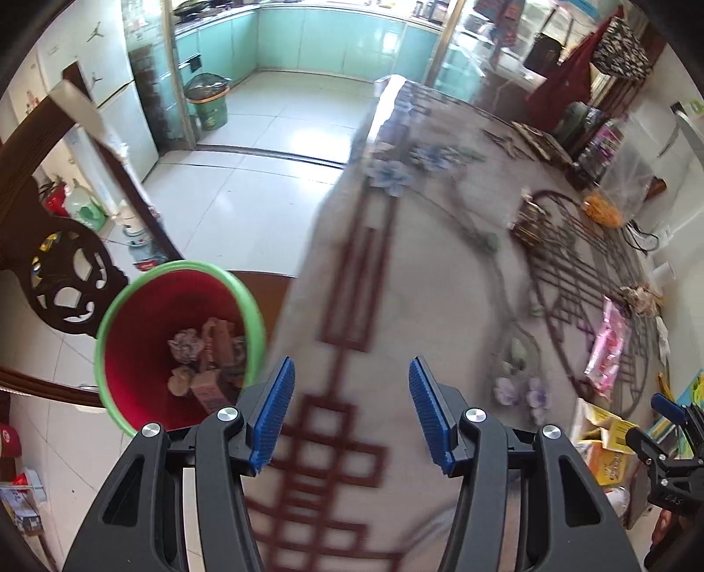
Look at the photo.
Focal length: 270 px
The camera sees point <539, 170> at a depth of 16 in.
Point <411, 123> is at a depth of 14 in.
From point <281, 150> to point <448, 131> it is 49 in.
